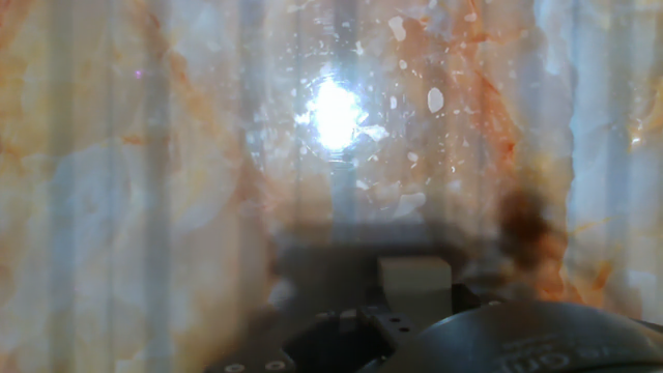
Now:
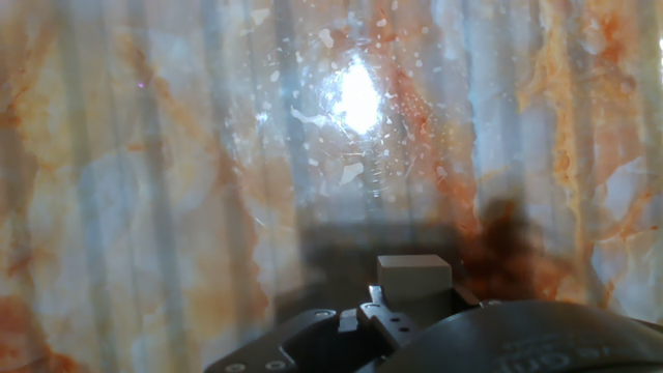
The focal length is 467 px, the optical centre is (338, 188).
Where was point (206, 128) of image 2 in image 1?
[229, 126]
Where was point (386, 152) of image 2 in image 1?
[458, 183]
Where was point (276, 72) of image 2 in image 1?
[327, 63]
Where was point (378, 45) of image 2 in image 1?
[463, 45]
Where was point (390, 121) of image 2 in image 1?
[466, 144]
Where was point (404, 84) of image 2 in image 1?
[490, 98]
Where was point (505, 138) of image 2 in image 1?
[609, 182]
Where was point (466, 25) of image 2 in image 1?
[577, 34]
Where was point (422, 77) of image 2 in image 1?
[514, 92]
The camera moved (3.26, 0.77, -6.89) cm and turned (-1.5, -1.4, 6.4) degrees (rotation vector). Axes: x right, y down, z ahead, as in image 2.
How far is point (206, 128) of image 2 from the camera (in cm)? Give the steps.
Same point in image 1: (229, 126)
Lens distortion: small
With the camera's turn undone = (229, 126) rotated by (1.5, 1.4, -6.4) degrees = (234, 126)
Disparity in x = 234 - 206 = 28 px
Pixels from centre = 234 - 338 = -104 px
Depth = (focal length · move right - pixels from centre · move ahead) / disparity = (467 · 3.26 - (-104) · (-6.89)) / 28 = (1522.42 - 716.56) / 28 = 805.86 / 28 = 28.8 cm
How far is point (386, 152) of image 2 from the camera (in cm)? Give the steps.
Same point in image 1: (458, 183)
Lens distortion: small
With the camera's turn undone = (458, 183) rotated by (1.5, 1.4, -6.4) degrees = (468, 157)
Disparity in x = 468 - 386 = 82 px
Pixels from centre = 468 - 338 = 130 px
Depth = (focal length · move right - pixels from centre · move ahead) / disparity = (467 · 3.26 - 130 · (-6.89)) / 82 = (1522.42 - (-895.7)) / 82 = 2418.12 / 82 = 29.5 cm
